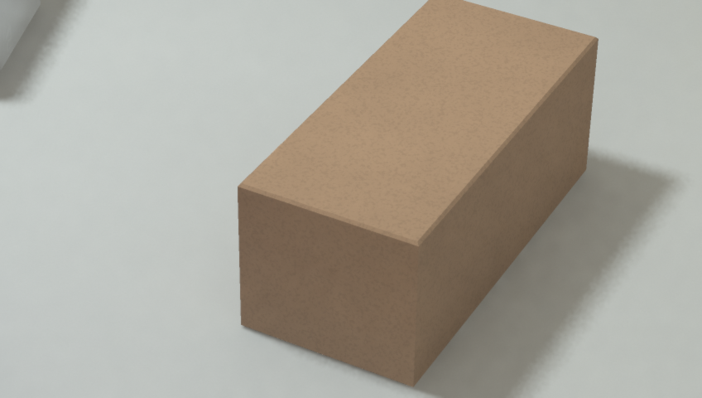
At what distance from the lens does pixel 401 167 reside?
21.64 inches

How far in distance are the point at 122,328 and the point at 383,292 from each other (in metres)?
0.08

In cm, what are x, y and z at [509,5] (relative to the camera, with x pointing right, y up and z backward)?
(5.5, 6.7, -71.6)

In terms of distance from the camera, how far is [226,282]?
587 mm

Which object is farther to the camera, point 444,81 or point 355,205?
point 444,81

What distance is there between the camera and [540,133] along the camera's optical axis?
0.58 meters

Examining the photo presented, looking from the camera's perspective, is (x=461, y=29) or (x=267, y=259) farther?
(x=461, y=29)

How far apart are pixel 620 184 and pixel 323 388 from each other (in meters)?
0.13

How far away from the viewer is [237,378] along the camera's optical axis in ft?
1.82

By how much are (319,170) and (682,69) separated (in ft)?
0.60

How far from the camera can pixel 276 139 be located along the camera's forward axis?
646 millimetres

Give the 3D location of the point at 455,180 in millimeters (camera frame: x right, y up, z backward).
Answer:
(28, 5, -545)

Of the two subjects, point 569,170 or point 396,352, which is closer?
point 396,352

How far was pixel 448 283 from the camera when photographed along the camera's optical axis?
0.55 metres

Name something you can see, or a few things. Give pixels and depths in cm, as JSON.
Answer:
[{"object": "box", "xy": [415, 186], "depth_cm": 54.3}]

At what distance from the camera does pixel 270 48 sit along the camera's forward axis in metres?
0.69

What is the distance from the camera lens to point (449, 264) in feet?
1.80

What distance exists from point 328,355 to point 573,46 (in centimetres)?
11.9
